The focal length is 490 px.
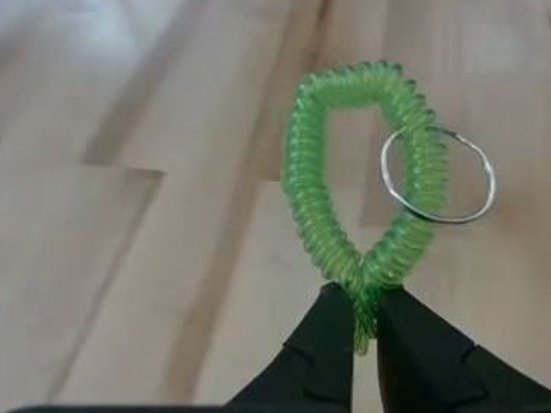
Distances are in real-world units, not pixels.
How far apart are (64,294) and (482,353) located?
0.16 meters

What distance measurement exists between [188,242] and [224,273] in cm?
2.1

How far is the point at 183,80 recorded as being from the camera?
26.5 centimetres

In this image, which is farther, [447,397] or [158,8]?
[158,8]

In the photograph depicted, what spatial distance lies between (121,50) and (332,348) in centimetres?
26.2

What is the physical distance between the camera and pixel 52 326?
17.6cm

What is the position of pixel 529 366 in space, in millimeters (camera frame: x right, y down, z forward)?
(80, 51, 147)

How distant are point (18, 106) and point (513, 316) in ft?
0.83

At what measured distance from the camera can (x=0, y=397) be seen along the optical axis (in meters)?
0.16

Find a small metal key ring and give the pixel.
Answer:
(439, 179)

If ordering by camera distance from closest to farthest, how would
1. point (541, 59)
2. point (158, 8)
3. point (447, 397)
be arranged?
point (447, 397), point (541, 59), point (158, 8)

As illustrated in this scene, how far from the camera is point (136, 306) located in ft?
0.58

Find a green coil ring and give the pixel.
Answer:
[353, 188]

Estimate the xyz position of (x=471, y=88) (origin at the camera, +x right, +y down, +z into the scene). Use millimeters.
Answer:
(98, -59, 238)

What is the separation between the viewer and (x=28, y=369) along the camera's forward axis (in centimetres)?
16.7

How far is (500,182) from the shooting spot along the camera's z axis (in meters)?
0.20

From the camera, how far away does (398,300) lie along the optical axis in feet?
0.31

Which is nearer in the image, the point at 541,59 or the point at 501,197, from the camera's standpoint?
the point at 501,197

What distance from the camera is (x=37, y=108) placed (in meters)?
0.26
